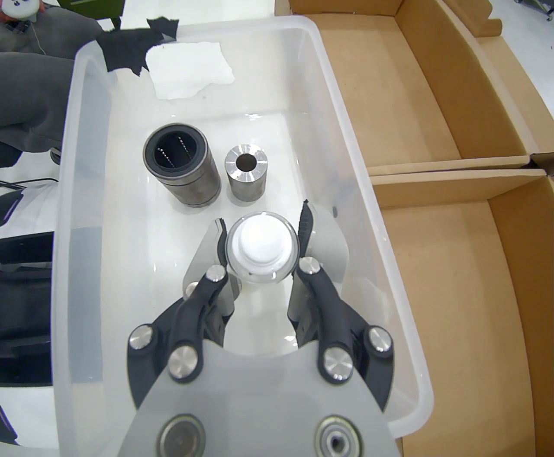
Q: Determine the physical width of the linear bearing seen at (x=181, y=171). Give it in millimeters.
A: about 49 mm
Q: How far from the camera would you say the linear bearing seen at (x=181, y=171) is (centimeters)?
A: about 16.0 cm
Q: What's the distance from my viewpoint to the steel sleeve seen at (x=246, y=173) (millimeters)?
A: about 183 mm
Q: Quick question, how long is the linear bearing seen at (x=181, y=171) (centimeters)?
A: about 7.8 cm
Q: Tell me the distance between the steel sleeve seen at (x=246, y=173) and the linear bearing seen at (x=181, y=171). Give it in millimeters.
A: about 53 mm
